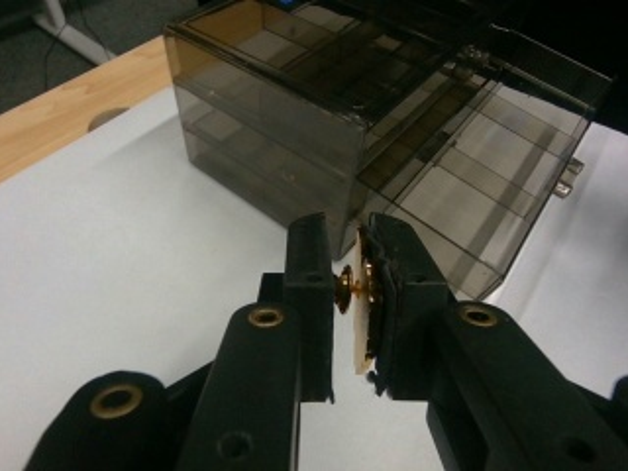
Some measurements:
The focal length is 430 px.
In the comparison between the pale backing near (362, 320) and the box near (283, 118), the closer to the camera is the pale backing.
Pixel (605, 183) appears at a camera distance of 0.330 meters.
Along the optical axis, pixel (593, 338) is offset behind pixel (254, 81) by 0.039 meters.
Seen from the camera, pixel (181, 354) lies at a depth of 0.222 meters.
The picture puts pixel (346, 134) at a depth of 0.191 meters.
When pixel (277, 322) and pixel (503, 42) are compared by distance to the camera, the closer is pixel (277, 322).
